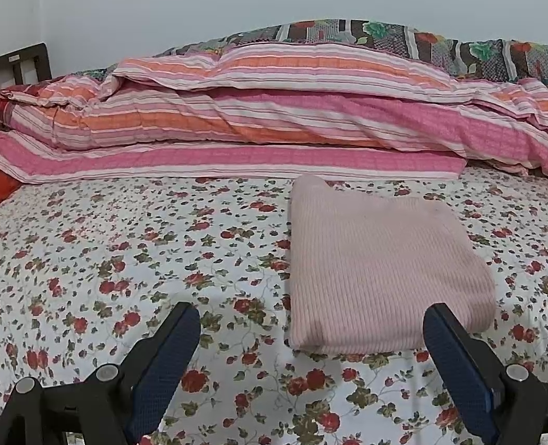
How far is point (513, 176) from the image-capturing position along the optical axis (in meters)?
0.573

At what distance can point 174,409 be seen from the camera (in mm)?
246

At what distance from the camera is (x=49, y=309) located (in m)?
0.313

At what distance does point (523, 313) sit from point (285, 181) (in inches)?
16.74

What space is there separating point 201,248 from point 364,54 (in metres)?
0.504

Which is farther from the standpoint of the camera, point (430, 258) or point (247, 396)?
point (430, 258)

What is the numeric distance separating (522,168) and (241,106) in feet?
2.084

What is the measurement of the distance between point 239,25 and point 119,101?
380mm

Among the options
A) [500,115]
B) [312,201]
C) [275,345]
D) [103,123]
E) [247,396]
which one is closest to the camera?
[247,396]

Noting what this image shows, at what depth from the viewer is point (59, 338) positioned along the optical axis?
285 millimetres

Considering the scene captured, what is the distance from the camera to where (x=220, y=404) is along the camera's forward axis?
249 mm

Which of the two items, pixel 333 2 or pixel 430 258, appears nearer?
pixel 430 258

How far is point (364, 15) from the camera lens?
65.6 centimetres

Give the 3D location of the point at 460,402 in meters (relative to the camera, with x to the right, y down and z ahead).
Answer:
(0.053, 0.054, 0.072)

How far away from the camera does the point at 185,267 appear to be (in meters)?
0.373

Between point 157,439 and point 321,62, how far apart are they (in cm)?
64.0

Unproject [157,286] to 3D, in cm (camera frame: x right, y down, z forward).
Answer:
(-13.5, 7.2, 34.6)

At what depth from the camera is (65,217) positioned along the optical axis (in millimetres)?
474

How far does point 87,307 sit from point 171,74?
490 mm

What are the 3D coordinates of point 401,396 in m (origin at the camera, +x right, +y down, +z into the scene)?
(0.109, 0.156, 0.239)

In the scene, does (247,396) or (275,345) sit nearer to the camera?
(247,396)

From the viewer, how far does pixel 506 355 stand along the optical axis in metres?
0.242

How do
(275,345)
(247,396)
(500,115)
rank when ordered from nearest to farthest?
1. (247,396)
2. (275,345)
3. (500,115)
